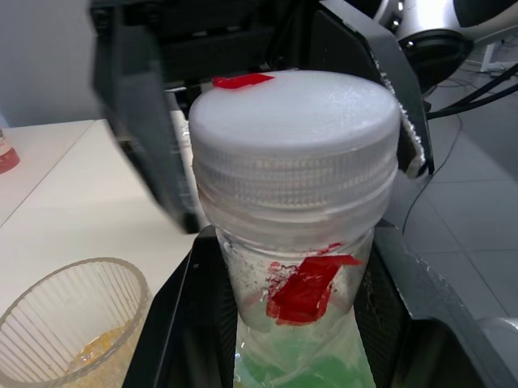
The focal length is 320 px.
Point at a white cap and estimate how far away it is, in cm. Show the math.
Location: (316, 183)
Edge pixels: (194, 156), (396, 160)
Size in pixels = √((396 - 194)² + (160 - 156)²) = 202 px
True size ≈ 3.4 cm
Distance = focal length · true size / size in pixels = 320 · 3.4 / 202 = 5.4 cm
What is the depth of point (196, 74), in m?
0.11
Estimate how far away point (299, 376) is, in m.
0.09
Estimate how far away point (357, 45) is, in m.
0.07
